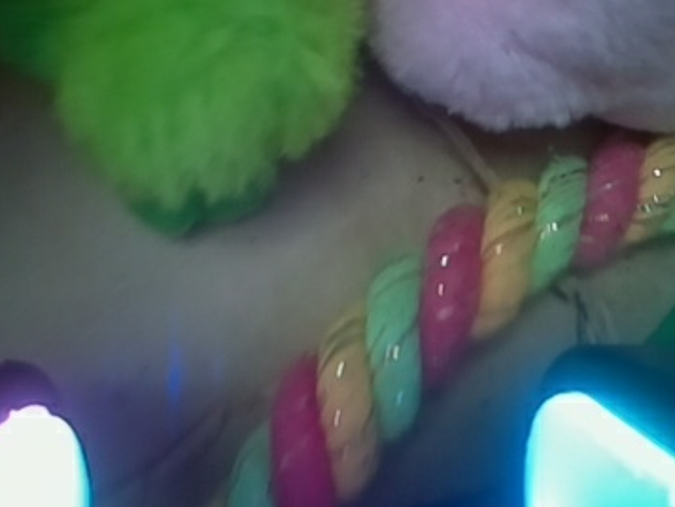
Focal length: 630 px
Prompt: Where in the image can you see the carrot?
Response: Carrot not found

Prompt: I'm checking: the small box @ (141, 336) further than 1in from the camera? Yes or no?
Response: Not visible

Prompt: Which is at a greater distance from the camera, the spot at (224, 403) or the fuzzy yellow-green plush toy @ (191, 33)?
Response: The spot at (224, 403)

